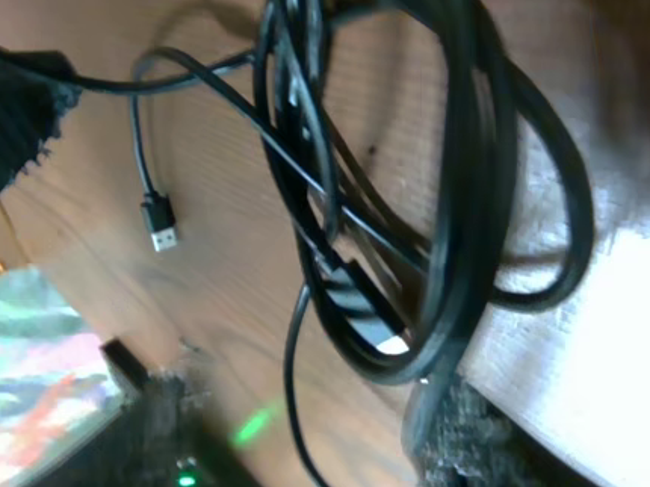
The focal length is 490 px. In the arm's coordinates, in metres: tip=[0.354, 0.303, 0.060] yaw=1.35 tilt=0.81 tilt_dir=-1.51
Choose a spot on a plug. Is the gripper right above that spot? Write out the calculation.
Plug: pixel (156, 206)
Where the gripper would land: (401, 331)
Error right in the image ~ -0.180 m
Error up in the image ~ -0.061 m (measured in the arm's xy plane; from this camera angle, the point appears above the landing spot)
Image right, in the arm's axes = (cos(yaw), sin(yaw)) = (cos(1.35), sin(1.35)) = (0.219, 0.976)
Image up, in the arm's axes = (-sin(yaw), cos(yaw)) = (-0.976, 0.219)
Move = error right * image right + error up * image up = -0.180 * (0.219, 0.976) + (-0.061) * (-0.976, 0.219) = (0.020, -0.189) m
New position = tip + move = (0.354, 0.303) + (0.020, -0.189) = (0.374, 0.114) m
Distance to move = sqrt(0.020**2 + (-0.189)**2) = 0.190 m
Lined up (within 0.02 m)? 0.190 >= 0.02, so no
